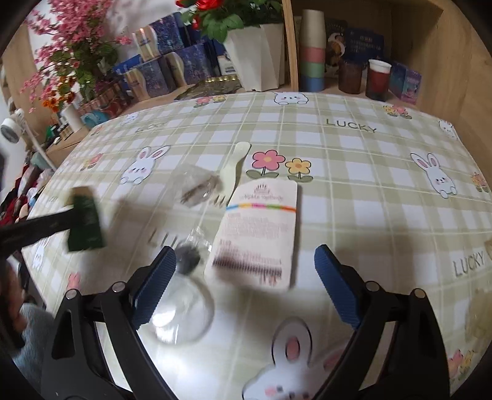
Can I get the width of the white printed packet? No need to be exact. ~68 millimetres
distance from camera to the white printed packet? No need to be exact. ~156 millimetres
